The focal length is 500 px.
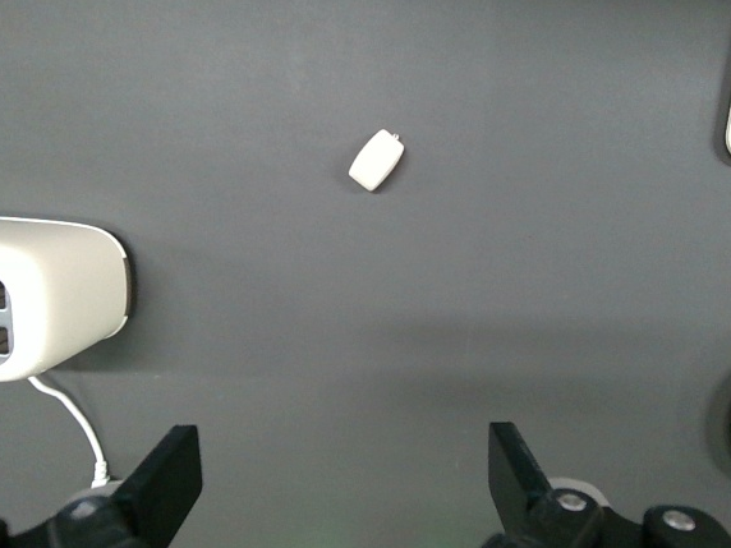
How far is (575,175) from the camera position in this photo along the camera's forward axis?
55.3 centimetres

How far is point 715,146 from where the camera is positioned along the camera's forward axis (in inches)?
21.30

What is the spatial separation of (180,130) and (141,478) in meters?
0.510

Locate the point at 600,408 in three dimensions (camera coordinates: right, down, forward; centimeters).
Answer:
(29.1, 16.7, 60.7)

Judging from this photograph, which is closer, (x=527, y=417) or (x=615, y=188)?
(x=615, y=188)

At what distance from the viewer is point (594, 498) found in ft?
0.348

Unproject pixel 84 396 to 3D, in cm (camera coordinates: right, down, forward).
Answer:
(-35.1, 15.3, 62.5)

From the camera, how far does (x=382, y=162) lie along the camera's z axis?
0.535 meters

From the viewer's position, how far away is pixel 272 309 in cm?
59.6

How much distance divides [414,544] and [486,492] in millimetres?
120

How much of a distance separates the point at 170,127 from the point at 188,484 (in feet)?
1.640

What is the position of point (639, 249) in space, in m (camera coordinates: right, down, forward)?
(0.320, -0.028, 0.567)

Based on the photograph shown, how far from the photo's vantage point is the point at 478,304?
586mm

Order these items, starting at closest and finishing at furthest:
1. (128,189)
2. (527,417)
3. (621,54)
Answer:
(621,54), (128,189), (527,417)

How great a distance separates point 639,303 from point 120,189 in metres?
0.623

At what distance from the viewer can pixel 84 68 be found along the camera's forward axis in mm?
549

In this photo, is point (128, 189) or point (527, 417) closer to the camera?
point (128, 189)

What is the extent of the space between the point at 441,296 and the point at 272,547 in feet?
1.331

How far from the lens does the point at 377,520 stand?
648 millimetres

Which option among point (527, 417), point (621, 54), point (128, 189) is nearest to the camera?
point (621, 54)

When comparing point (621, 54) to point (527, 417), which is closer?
point (621, 54)

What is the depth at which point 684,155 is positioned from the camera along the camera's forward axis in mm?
544

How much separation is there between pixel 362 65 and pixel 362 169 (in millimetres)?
114
